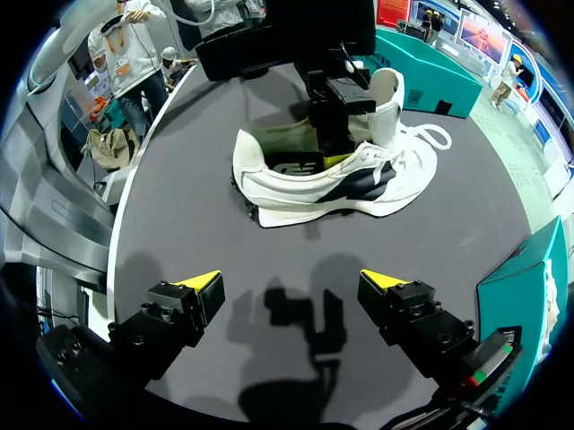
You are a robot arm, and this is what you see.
Checking pixel (156,237) against the shoe located at (332,188), the farther from the camera turns out to be pixel (156,237).
A straight line from pixel (156,237) to the shoe located at (332,188) would be 0.274 metres long.
Between pixel (273,283) and pixel (378,154), the nearer to the camera turns out to be pixel (378,154).
In this photo, of pixel (184,169) and pixel (323,168), the one closer to the camera is pixel (323,168).
Given pixel (220,302) and pixel (310,194), the farther one from the lens is pixel (310,194).
Going straight from pixel (184,169) to pixel (220,302) covers 0.286 metres.
